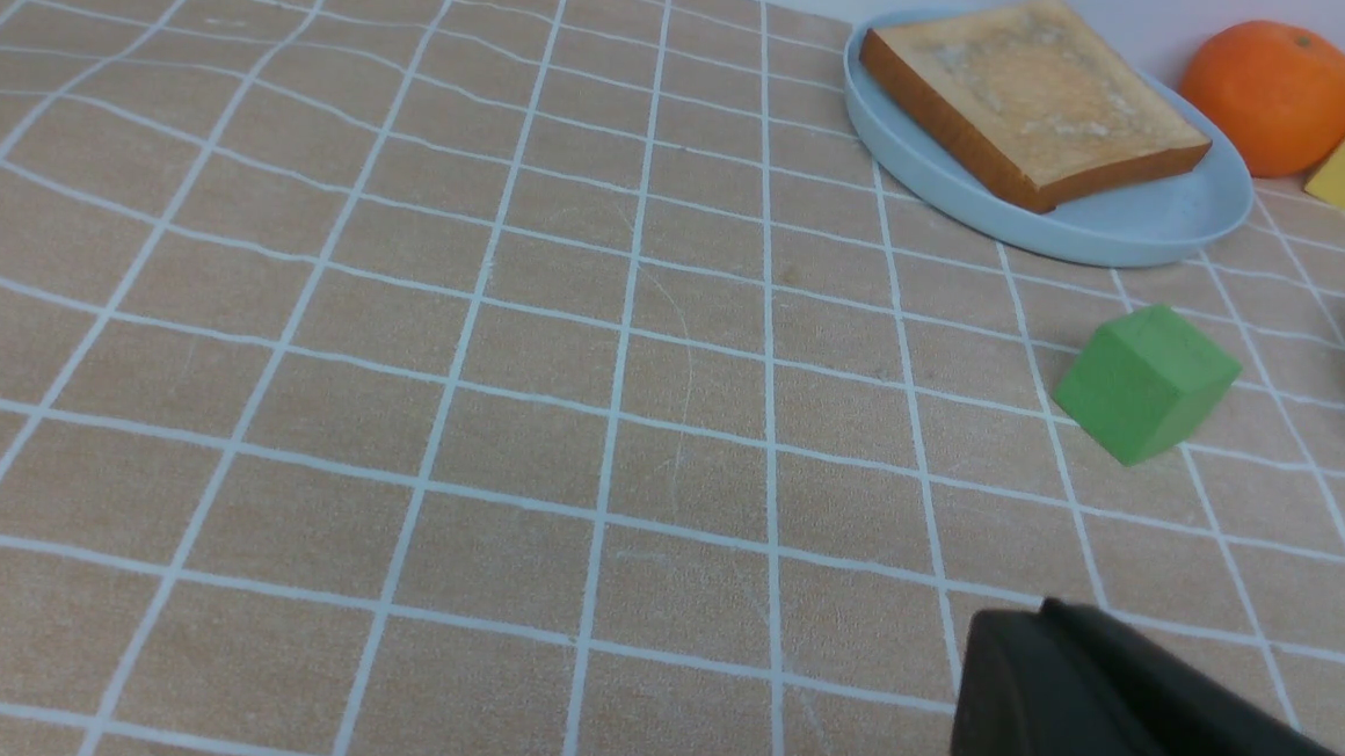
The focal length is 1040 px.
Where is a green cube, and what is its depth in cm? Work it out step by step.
Position in the image: (1146, 379)
Endpoints: (1097, 441), (1191, 324)
Apparent span = √((1191 − 1097)² + (441 − 324)²) = 150 px
Real span ≈ 4.7 cm
Depth = focal length × real span / apparent span = 1040 × 4.7 / 150 = 32.6 cm
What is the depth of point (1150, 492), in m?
0.332
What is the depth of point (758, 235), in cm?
38.8
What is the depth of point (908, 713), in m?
0.255
